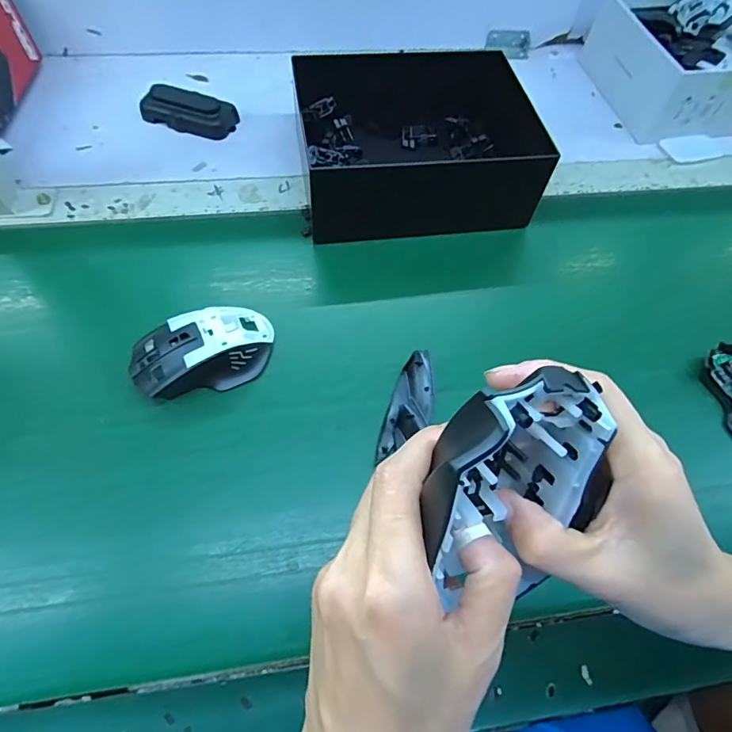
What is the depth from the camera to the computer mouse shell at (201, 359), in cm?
38.8
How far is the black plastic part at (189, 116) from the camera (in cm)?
54.0
